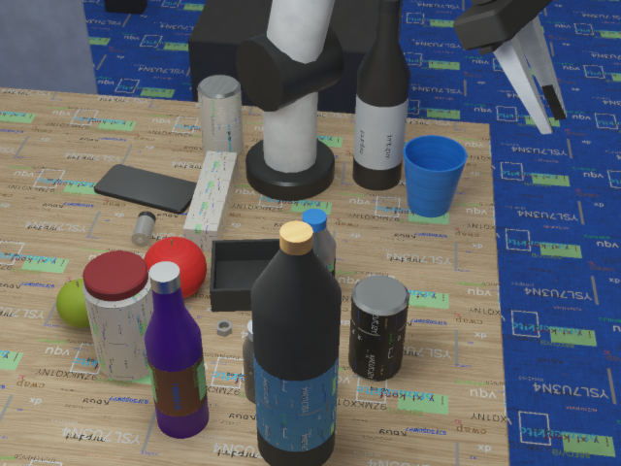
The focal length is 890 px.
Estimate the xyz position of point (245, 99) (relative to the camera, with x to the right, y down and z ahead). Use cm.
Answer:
(-19.2, -39.1, 260.6)

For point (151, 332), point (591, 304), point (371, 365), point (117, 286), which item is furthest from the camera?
point (591, 304)

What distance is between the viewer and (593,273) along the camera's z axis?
2.259 meters

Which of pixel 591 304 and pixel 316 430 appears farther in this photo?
pixel 591 304

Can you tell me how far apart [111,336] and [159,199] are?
0.356m

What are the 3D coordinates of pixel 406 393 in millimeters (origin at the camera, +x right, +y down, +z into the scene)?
(114, 192, 1065)

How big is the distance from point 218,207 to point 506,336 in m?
1.049

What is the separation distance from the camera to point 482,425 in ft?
3.379

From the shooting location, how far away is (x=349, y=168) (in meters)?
1.410

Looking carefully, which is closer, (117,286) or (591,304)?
(117,286)

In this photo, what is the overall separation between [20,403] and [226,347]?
0.252 m

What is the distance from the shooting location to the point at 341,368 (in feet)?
3.588

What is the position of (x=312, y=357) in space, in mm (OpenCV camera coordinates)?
(2, 120, 860)

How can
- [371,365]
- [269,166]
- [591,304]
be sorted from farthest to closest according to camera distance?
1. [591,304]
2. [269,166]
3. [371,365]

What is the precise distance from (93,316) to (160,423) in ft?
0.469

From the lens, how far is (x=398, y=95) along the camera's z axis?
1.263m

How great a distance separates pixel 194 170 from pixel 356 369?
19.03 inches

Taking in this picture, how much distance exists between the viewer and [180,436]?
3.308 feet

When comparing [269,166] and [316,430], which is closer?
[316,430]

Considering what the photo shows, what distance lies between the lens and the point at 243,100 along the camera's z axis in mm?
2609

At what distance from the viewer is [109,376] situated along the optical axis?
3.509ft

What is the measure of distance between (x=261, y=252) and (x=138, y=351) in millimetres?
256

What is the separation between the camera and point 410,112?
2.823 m
